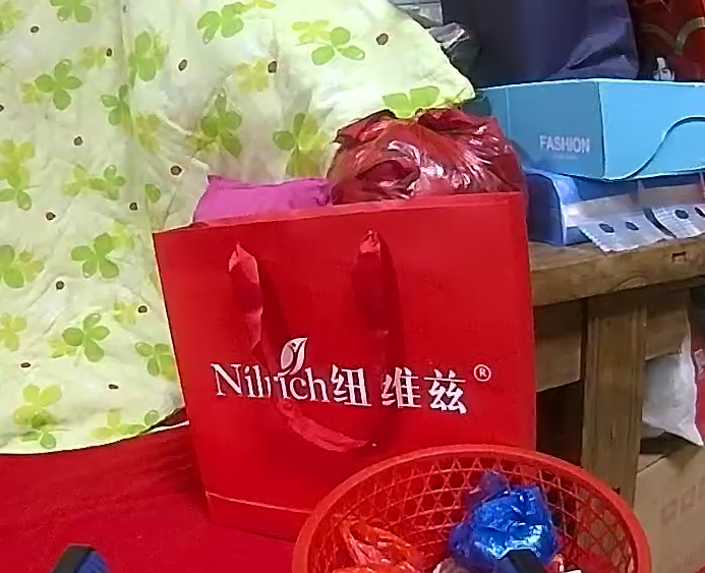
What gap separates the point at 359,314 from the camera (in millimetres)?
517

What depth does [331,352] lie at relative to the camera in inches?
21.35

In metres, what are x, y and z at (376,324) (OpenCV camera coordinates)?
(0.020, 0.031, 0.509)

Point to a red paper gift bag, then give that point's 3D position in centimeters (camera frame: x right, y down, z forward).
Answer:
[351,358], at (-0.1, 6.2, 53.5)

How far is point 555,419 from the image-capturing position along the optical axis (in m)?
0.737

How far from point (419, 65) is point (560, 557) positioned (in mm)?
626

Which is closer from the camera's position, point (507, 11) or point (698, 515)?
point (507, 11)

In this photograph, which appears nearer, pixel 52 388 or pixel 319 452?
pixel 319 452

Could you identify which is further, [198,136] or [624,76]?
[198,136]

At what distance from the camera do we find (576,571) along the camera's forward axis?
42.5 cm

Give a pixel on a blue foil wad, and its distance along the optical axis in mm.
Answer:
[504,523], 414 mm

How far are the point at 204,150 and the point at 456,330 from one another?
631 millimetres

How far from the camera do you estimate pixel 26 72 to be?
112.4 cm

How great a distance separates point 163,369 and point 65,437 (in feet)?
0.739

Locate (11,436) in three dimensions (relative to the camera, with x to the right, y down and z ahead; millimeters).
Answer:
(-627, 261, 1006)

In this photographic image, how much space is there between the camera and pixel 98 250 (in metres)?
1.193

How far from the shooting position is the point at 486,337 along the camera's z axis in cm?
47.7

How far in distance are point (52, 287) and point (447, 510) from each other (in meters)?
0.978

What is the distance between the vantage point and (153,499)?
2.418 feet
